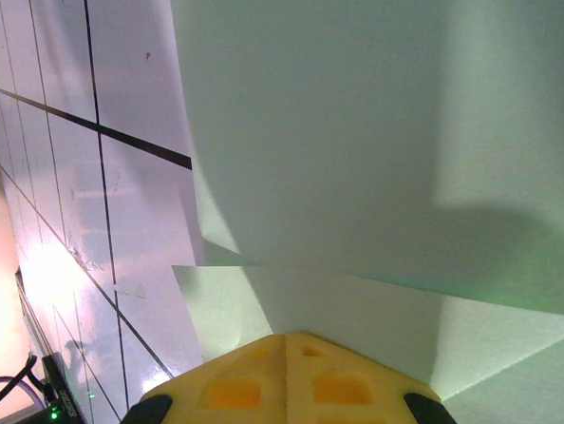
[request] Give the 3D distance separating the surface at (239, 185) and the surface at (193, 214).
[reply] around 2.9 cm
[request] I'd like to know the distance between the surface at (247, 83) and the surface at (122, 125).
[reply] around 8.5 cm
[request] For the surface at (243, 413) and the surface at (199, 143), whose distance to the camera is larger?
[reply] the surface at (199, 143)
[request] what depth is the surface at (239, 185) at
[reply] around 10.0 cm
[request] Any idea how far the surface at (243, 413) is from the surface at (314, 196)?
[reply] around 4.3 cm
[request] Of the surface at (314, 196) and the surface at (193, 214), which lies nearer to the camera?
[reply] the surface at (314, 196)
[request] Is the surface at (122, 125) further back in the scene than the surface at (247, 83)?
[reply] yes
